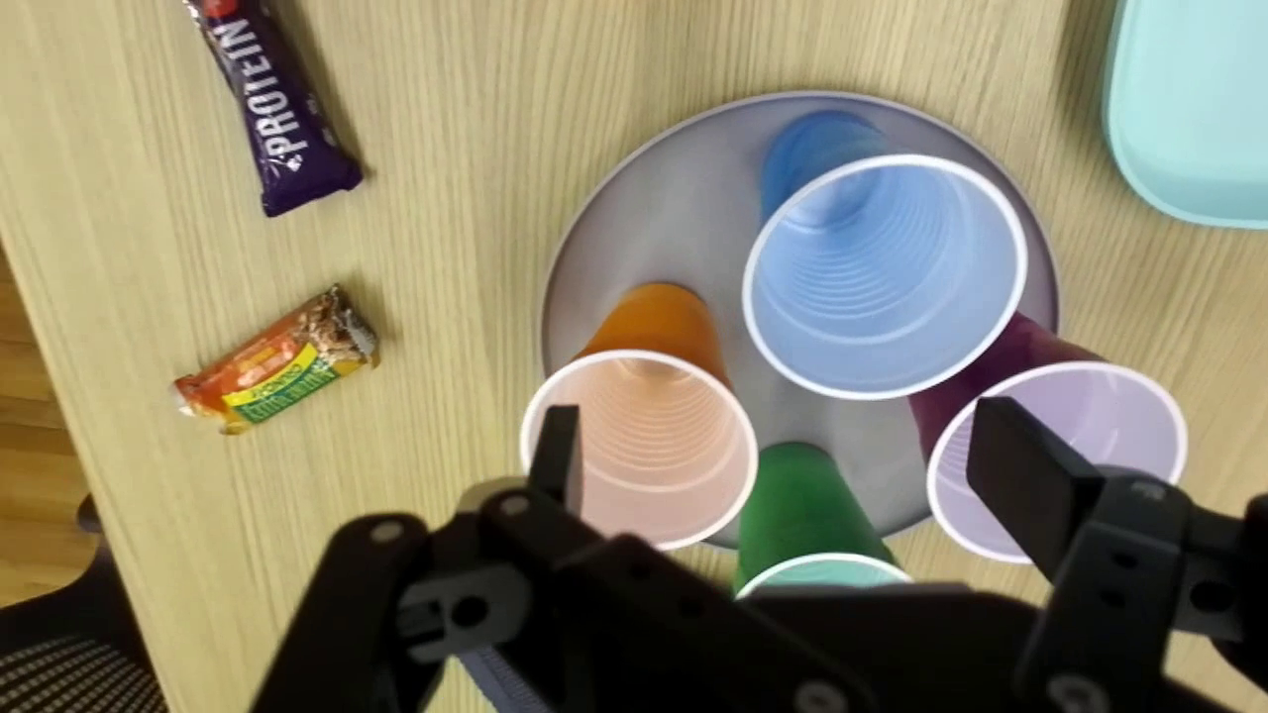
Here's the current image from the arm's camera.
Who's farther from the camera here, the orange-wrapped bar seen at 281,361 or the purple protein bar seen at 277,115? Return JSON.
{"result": "orange-wrapped bar"}
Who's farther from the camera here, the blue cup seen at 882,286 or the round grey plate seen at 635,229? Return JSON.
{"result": "round grey plate"}
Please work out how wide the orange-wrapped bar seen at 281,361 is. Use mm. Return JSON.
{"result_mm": 42}
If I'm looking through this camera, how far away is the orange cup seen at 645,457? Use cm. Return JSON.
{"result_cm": 32.9}
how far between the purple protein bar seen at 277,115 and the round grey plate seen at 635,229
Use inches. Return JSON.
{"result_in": 6.7}
